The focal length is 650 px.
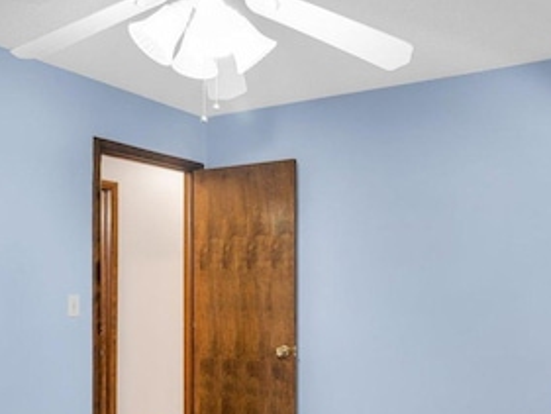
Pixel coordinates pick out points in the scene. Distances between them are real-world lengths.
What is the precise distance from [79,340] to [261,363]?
1034mm

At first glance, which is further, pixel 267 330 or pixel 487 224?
pixel 267 330

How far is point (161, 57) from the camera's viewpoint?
6.22 ft

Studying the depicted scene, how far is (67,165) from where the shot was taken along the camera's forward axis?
3294 millimetres

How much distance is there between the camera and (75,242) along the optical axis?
3.31 meters

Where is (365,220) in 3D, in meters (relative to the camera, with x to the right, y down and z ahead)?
(0.49, 0.08, 3.50)

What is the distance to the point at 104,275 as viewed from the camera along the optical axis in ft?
16.2

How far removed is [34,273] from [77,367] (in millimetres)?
549

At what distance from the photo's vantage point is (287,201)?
3.71 meters

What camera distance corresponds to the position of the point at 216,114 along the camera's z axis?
4.16 m

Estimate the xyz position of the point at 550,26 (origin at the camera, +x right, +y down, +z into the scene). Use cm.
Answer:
(111, -72, 264)

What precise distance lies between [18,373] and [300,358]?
4.93ft

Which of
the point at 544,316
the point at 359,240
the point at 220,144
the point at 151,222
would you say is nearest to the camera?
the point at 544,316

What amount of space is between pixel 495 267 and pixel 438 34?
112 centimetres

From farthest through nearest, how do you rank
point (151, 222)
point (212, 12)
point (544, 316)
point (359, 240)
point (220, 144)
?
point (151, 222) → point (220, 144) → point (359, 240) → point (544, 316) → point (212, 12)

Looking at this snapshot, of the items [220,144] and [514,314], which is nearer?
[514,314]

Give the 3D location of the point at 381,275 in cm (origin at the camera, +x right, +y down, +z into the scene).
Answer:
(57, 37, 341)

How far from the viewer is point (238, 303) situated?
3820mm

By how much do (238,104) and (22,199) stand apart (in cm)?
140

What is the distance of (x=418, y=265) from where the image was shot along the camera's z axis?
329 centimetres

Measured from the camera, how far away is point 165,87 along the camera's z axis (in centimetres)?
357

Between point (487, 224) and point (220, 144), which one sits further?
point (220, 144)

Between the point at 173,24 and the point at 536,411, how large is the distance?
91.7 inches
